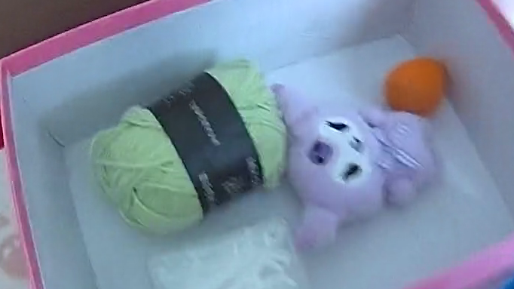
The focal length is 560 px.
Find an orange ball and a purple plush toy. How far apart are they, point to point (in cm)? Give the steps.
Orange ball: at (414, 87), depth ≈ 36.9 cm
Purple plush toy: at (355, 161), depth ≈ 33.7 cm
Offset across the image ≈ 6.9 cm
Depth offset = 36.9 - 33.7 = 3.2 cm
Total distance = √(offset across the image² + depth offset²) = √(6.9² + 3.2²) = 7.6 cm
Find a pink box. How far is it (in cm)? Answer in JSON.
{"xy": [325, 22], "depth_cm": 37.6}
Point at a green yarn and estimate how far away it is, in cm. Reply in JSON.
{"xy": [141, 175], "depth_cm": 29.9}
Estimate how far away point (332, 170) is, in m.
0.335
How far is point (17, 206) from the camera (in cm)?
25.0
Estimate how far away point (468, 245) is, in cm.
35.5
